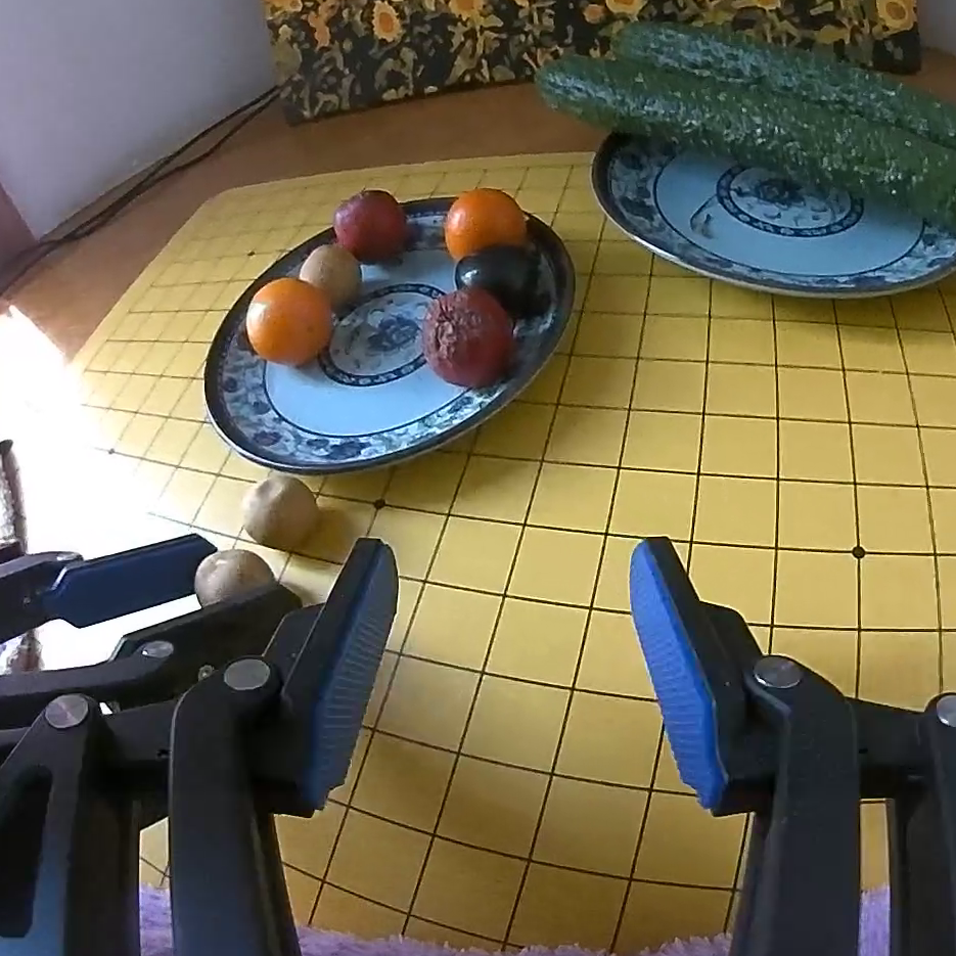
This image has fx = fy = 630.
In the real world, how wide is the wrinkled red fruit @ (466, 325)? 2.9 centimeters.
distance camera the orange @ (290, 316) 21.9 centimeters.
